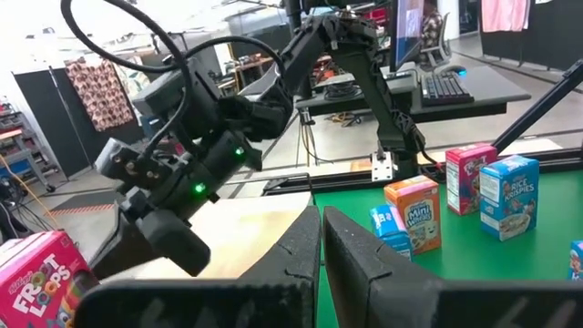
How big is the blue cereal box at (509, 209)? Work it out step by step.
Actual size ≈ 13.3 cm
Edges: (509, 157), (509, 238)
Size in pixels = 238 - 157 = 81 px
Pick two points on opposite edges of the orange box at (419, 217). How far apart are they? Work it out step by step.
Actual size ≈ 12.7 cm
Edges: (408, 178), (428, 249)
Size in pixels = sqrt((428 - 408)^2 + (249 - 178)^2) = 74 px
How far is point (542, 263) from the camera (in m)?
0.421
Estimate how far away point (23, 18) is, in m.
4.424
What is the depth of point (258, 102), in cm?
34.6
